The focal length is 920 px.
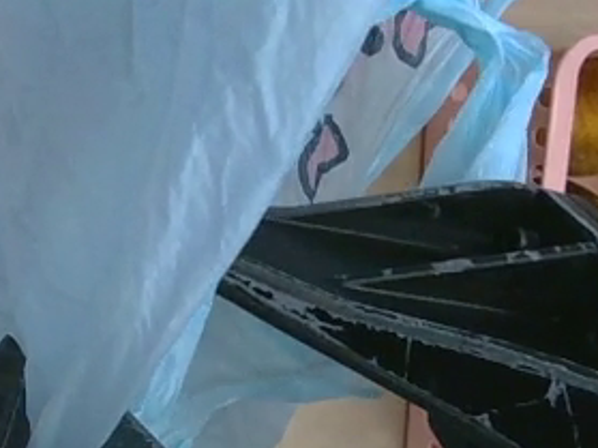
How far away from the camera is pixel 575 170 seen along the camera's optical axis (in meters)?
0.441

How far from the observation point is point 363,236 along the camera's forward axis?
178 millimetres

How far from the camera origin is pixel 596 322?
0.560 feet

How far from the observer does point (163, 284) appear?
0.100 m

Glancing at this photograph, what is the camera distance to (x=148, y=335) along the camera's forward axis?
0.100 m

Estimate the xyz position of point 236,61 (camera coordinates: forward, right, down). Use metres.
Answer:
(0.101, -0.007, -0.018)

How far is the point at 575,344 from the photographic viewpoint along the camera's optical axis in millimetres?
172

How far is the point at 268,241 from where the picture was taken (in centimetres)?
16.9

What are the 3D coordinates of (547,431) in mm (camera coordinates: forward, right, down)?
(145, 35, 30)

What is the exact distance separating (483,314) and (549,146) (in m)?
0.201

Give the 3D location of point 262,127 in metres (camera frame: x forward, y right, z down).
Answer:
(0.101, -0.004, -0.011)

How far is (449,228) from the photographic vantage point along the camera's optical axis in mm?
183

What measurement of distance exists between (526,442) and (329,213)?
53 mm

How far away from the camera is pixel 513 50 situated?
178 millimetres
